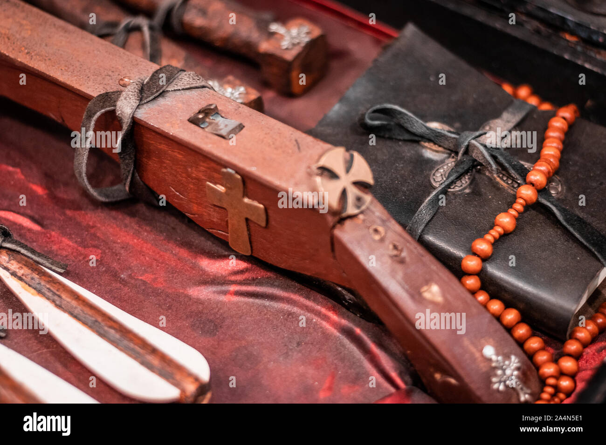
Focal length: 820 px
Q1. Tell me the distance from the camera to the wooden handle at [423, 295]. [cm] Use a full sentence.
A1. The distance between the lens and the wooden handle at [423, 295] is 31.3 centimetres.

Q2. How far from the camera would you say the point at [500, 265] is, in cm? Use a full sentence.
A2. The depth of the point at [500, 265] is 34.6 centimetres.

Q3. How far is the black leather ribbon at [126, 120] from me, looking through this camera, in cm? Use a full sentence.
A3. In this image, the depth of the black leather ribbon at [126, 120] is roughly 34.3 centimetres.

Q4. Looking at this photo, what's the depth of the metal cross emblem at [236, 209], in cm? Use a full sentence.
A4. The metal cross emblem at [236, 209] is at a depth of 34.1 centimetres.

Q5. How far into the scene is the point at [318, 216], counting from the camera, in cm? Use a full sentence.
A5. In this image, the depth of the point at [318, 216] is roughly 31.5 centimetres.

Q6. I need to know: is the point at [176, 162] over 50 centimetres from the camera? (Y/N)
A6. N

Q7. Depth reading at the point at [562, 158], in cm? Use a full sentence.
A7. Judging by eye, the point at [562, 158] is 38.4 centimetres from the camera.

